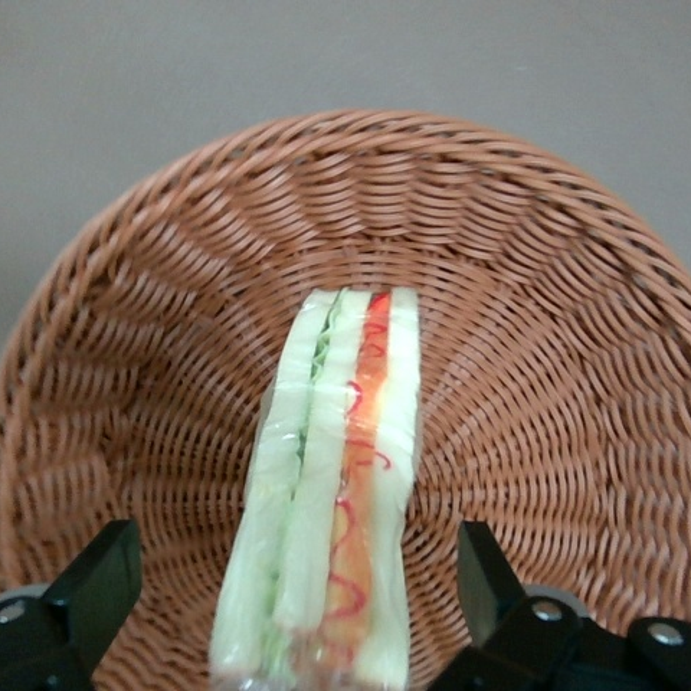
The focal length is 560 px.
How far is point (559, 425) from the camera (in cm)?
25.1
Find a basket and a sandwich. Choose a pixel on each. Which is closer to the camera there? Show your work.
Basket: pixel (572, 373), depth: about 25.1 cm
Sandwich: pixel (334, 488), depth: about 16.1 cm
Depths: 16.1 < 25.1
Closer: sandwich
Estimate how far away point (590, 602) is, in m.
0.250
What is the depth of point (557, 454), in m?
0.251
